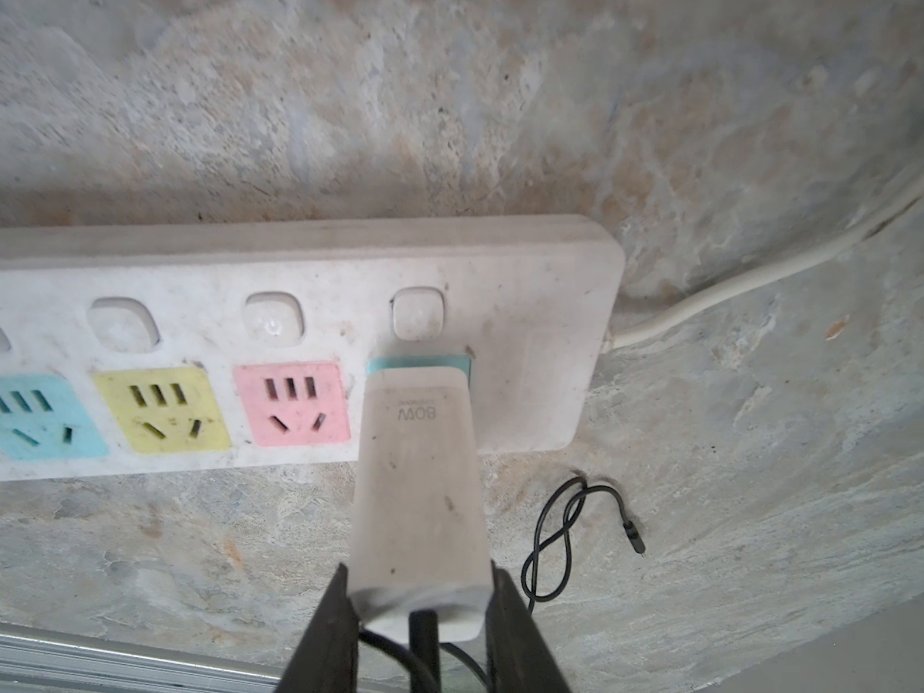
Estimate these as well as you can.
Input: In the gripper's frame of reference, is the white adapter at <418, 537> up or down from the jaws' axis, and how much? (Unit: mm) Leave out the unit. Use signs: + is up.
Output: 18
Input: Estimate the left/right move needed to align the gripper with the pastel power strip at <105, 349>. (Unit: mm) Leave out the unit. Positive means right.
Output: -94
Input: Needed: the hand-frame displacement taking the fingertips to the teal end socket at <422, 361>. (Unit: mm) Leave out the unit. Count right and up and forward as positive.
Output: (-2, 32, 49)
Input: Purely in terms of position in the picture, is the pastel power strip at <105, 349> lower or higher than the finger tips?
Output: higher
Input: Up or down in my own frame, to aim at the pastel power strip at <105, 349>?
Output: up
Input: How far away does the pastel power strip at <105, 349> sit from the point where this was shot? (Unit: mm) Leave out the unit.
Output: 115
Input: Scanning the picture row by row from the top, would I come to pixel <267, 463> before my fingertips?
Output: yes
